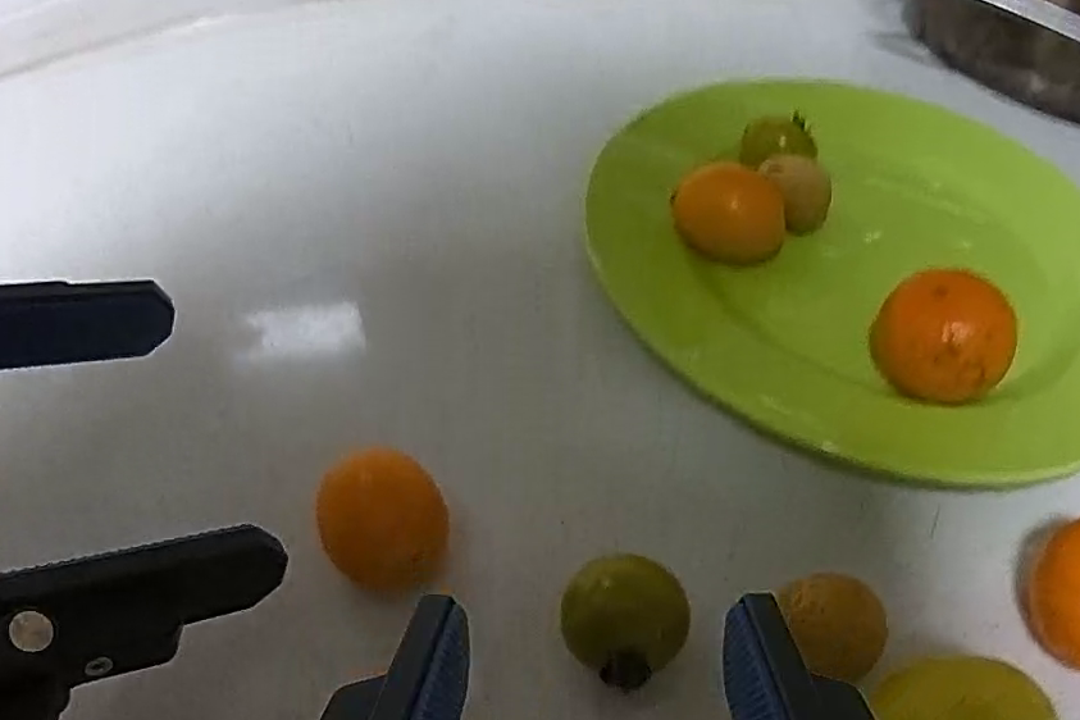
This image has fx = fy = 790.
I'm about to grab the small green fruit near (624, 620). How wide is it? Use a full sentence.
Side to side, the width of the small green fruit near (624, 620) is about 28 millimeters.
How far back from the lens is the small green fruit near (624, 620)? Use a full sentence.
Judging by eye, the small green fruit near (624, 620) is 161 millimeters from the camera.
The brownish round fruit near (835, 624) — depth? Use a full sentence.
From the lens, the brownish round fruit near (835, 624) is about 162 millimeters away.
